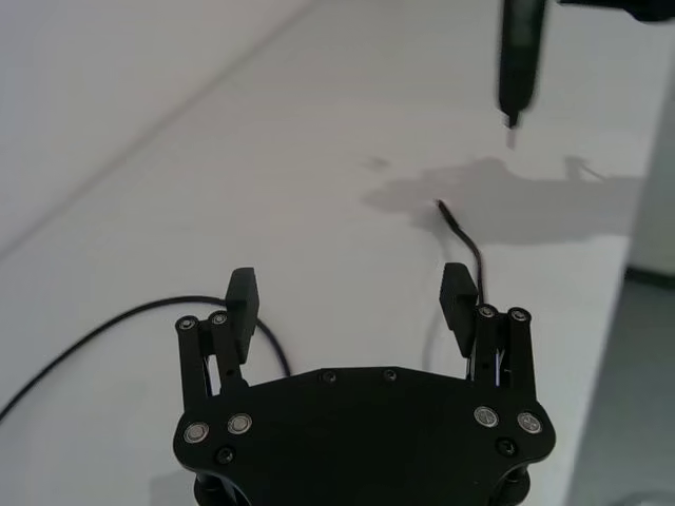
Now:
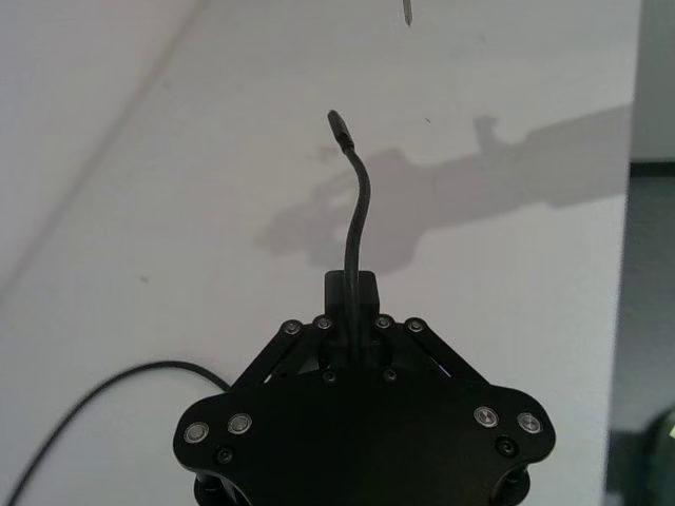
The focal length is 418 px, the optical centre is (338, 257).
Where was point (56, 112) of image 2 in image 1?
[143, 78]
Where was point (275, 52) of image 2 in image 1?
[347, 77]
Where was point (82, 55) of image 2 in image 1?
[179, 38]
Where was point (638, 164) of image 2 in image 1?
[632, 269]
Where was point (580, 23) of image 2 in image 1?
[614, 112]
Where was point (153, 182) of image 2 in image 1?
[215, 156]
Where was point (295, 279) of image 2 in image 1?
[336, 257]
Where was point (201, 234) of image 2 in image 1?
[254, 206]
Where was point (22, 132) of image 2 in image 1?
[112, 86]
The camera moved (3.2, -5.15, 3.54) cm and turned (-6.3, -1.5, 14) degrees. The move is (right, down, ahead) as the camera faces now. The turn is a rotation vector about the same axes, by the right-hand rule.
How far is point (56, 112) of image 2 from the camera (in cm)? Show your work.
Same point in image 1: (143, 78)
Lens distortion: small
Corrected for the turn = (143, 78) rotated by (6.3, 1.5, -14) degrees = (103, 79)
Parallax in x = 103 − 56 = 47 px
Pixels from centre = 103 − 338 = -235 px
Depth = (focal length × move right − pixels from centre × move ahead) ÷ parallax = (418 × 3.2 − (-235) × 3.54) ÷ 47 = (1337.6 − (-831.9)) ÷ 47 = 2169.5 ÷ 47 = 46.2 cm
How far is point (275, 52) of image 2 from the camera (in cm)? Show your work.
Same point in image 1: (347, 77)
Lens distortion: small
Corrected for the turn = (347, 77) rotated by (6.3, 1.5, -14) degrees = (307, 22)
Parallax in x = 307 − 275 = 32 px
Pixels from centre = 307 − 338 = -31 px
Depth = (focal length × move right − pixels from centre × move ahead) ÷ parallax = (418 × 3.2 − (-31) × 3.54) ÷ 32 = (1337.6 − (-109.74)) ÷ 32 = 1447.34 ÷ 32 = 45.2 cm
